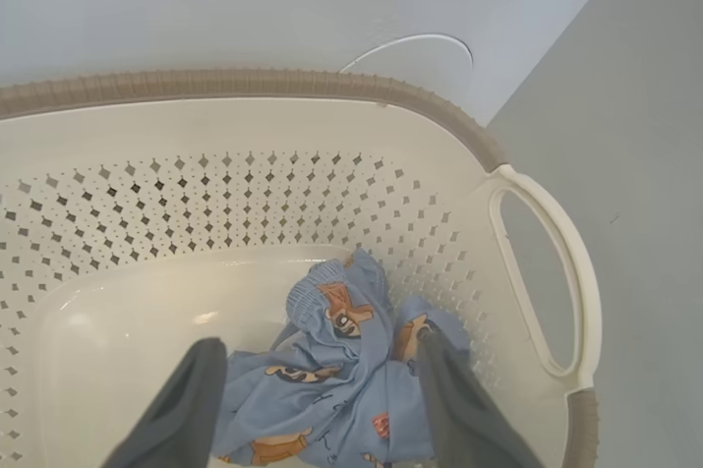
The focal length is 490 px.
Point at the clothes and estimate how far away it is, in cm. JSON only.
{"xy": [326, 392], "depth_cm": 25.4}
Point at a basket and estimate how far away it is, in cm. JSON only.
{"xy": [1, 313], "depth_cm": 25.0}
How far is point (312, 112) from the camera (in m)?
0.248
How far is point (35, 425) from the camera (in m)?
0.271
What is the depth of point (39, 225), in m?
0.249
